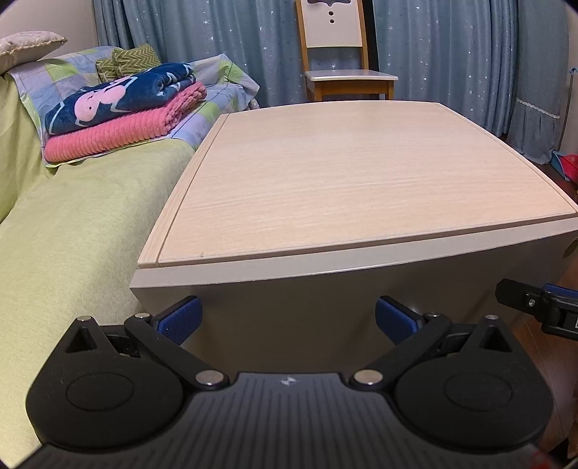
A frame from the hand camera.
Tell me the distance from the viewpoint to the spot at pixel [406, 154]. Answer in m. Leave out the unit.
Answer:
0.226
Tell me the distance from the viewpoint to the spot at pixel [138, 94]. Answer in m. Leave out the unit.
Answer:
0.540
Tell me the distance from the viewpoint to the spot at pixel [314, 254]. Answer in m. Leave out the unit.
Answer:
0.137
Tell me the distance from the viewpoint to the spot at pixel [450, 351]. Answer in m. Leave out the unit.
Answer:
0.080
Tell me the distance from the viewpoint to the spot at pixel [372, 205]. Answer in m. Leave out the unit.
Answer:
0.171
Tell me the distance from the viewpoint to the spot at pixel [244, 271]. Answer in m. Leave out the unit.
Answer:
0.132
